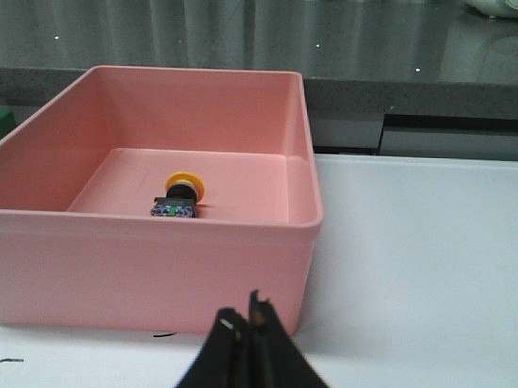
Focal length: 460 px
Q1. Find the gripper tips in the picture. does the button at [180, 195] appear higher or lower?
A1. In the picture, the button at [180, 195] appears higher than the gripper tips.

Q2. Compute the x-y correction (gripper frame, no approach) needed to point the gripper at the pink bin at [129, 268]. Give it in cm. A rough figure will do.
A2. Aligning the claw with the pink bin at [129, 268] in the end effector's frame takes 7 cm to the left and 6 cm down.

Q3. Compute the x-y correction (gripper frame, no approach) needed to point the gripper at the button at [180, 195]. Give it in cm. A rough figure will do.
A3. The in-plane displacement from the gripper axis to the button at [180, 195] amounts to 6 cm to the left and 6 cm down.

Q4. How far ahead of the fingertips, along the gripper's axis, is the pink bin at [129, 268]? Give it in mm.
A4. Counting only the direction the gripper points, the pink bin at [129, 268] is ahead of the jaw tips by 163 mm.

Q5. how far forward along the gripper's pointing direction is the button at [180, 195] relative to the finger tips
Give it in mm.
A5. The forward offset of the button at [180, 195] from the gripper's fingertips along the approach axis is 311 mm.

